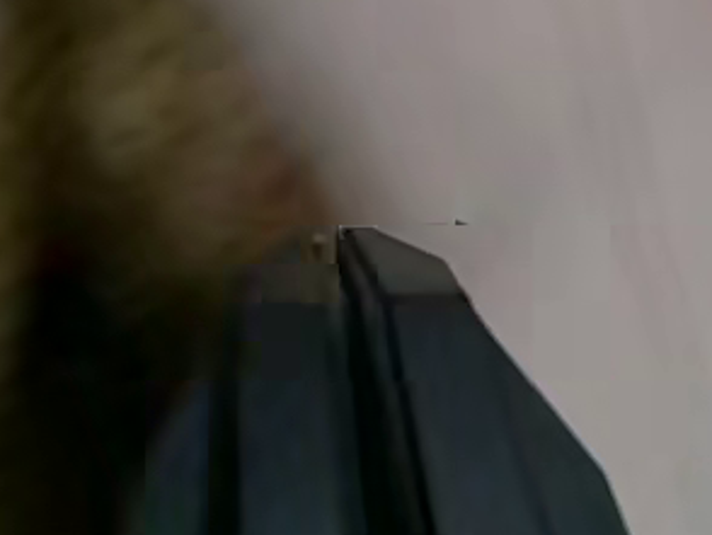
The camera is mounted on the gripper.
| pixel [364, 458] depth value | 70 millimeters. |
| depth at pixel [408, 337] | 72 millimeters. |
| distance between pixel [497, 507] and pixel [352, 364] | 16 millimeters. |
| distance from camera to pixel [570, 436] | 69 millimeters. |
